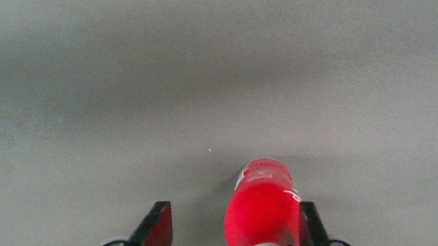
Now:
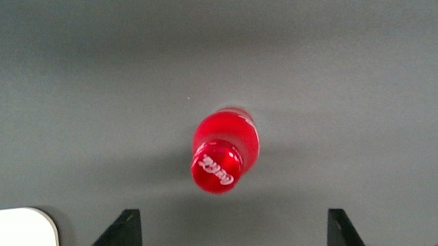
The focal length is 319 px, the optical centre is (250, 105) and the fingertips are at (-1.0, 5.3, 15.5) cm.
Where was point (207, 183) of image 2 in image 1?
out of view
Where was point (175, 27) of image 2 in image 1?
[187, 70]
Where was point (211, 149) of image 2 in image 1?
out of view
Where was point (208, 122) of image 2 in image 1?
[243, 203]
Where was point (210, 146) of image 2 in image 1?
out of view
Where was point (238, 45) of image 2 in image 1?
[261, 84]
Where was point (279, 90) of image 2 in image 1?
[313, 130]
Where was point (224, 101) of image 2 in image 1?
[251, 150]
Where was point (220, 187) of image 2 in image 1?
out of view
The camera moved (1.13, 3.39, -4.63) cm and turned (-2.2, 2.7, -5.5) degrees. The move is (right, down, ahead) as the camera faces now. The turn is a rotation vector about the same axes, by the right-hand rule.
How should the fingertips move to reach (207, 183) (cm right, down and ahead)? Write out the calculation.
Same point in image 1: out of view, so can't triangulate
Depth by eye ~ 16.7 cm
Right of the camera = (x - centre x) * depth / focal length = (207 - 250) * 16.7 / 319 = -2.3 cm
Down from the camera = (y - centre y) * depth / focal length = (183 - 105) * 16.7 / 319 = 4.1 cm
Offset = (right, down, depth) - fingertips = (-2.3, 4.1, 16.7) - (-1.0, 5.3, 15.5) = (-1.3, -1.2, 1.2) cm
Is that point where the fingertips would close? maybe
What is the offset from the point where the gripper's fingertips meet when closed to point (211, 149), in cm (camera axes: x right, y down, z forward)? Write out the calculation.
Same point in image 1: out of view, so can't triangulate
Depth by eye ~ 16.7 cm
Right of the camera = (x - centre x) * depth / focal length = (211 - 250) * 16.7 / 319 = -2.0 cm
Down from the camera = (y - centre y) * depth / focal length = (149 - 105) * 16.7 / 319 = 2.3 cm
Offset = (right, down, depth) - fingertips = (-2.0, 2.3, 16.7) - (-1.0, 5.3, 15.5) = (-1.0, -3.0, 1.2) cm
Is that point where the fingertips would close? no
